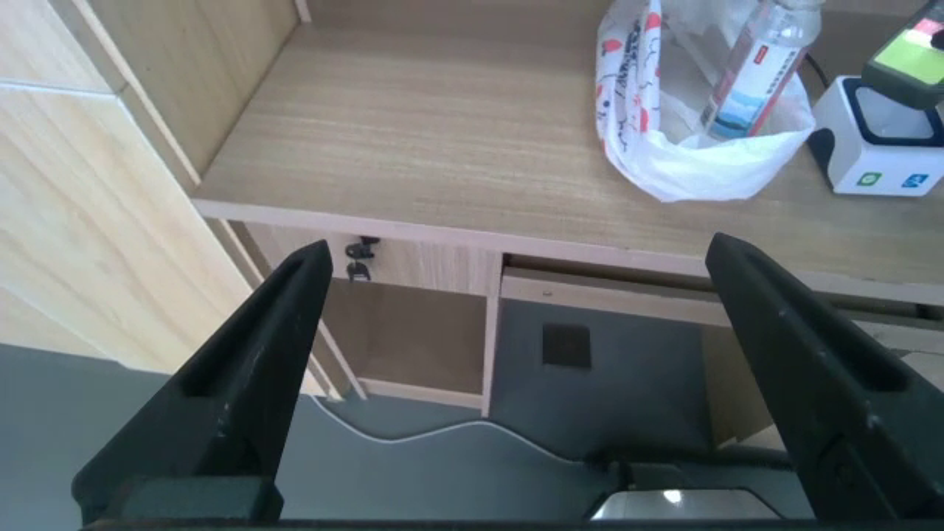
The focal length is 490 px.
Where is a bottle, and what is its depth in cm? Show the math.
Location: (782, 49)
Edge pixels: (733, 48), (787, 82)
Size in pixels = √((787 - 733)² + (82 - 48)²) = 64 px
Actual size ≈ 5.4 cm
Depth = focal length × actual size / size in pixels = 490 × 5.4 / 64 = 41.3 cm
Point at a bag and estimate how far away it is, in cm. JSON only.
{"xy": [654, 146], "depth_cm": 43.3}
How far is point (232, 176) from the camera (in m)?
0.498
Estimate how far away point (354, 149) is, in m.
0.522
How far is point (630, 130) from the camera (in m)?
0.468
